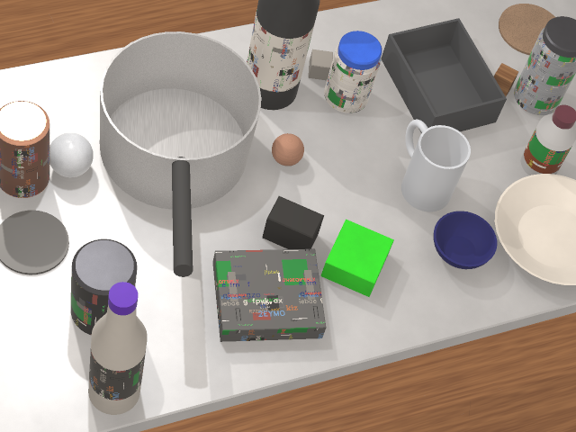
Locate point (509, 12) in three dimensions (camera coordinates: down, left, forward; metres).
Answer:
(-0.300, -0.326, 1.986)

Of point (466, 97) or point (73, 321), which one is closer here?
point (73, 321)

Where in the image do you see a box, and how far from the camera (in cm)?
[356, 257], 168.0 cm

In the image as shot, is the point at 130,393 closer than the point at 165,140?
Yes

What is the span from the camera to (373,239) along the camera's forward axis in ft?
5.570

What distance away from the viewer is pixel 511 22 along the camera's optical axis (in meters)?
1.975

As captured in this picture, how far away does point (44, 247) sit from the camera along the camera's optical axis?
165.9 cm

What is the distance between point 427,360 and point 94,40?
961 mm

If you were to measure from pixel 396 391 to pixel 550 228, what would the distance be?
76.0 centimetres

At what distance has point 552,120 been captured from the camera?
5.783ft

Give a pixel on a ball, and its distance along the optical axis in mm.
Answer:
(70, 155), 1680 mm

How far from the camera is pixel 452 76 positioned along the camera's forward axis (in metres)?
1.904

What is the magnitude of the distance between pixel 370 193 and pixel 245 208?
17.0 centimetres

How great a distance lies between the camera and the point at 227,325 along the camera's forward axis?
63.33 inches

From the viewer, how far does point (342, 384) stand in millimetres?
2459

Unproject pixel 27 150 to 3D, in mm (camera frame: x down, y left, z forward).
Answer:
(-78, 310, 1608)

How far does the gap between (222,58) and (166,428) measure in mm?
854

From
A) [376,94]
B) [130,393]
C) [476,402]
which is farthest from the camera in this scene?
[476,402]

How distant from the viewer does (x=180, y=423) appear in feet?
7.781
